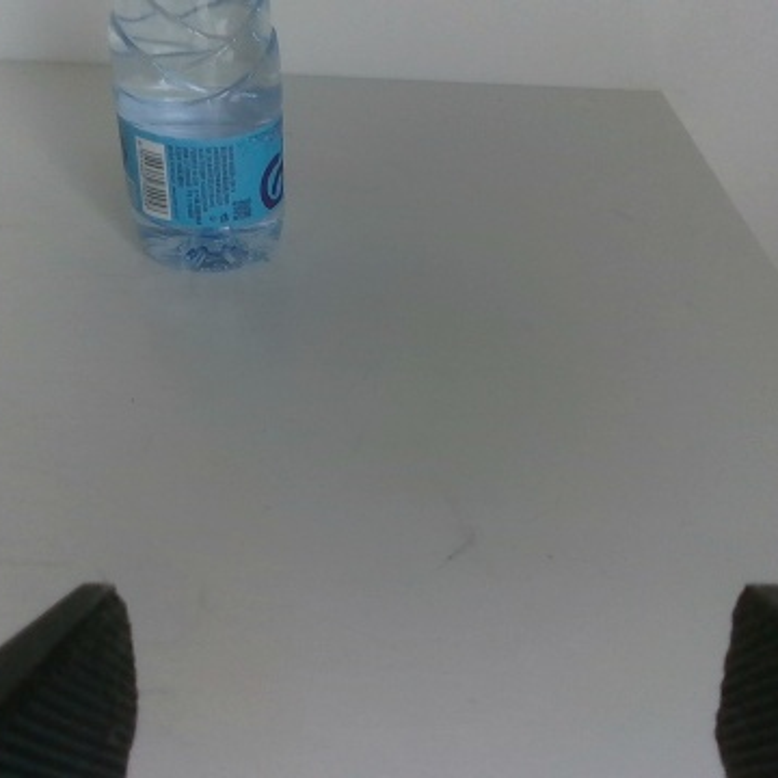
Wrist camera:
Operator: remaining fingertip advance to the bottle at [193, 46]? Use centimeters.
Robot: 28.7 centimeters forward.
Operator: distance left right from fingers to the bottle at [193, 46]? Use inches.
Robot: Approximately 3.1 inches to the left.
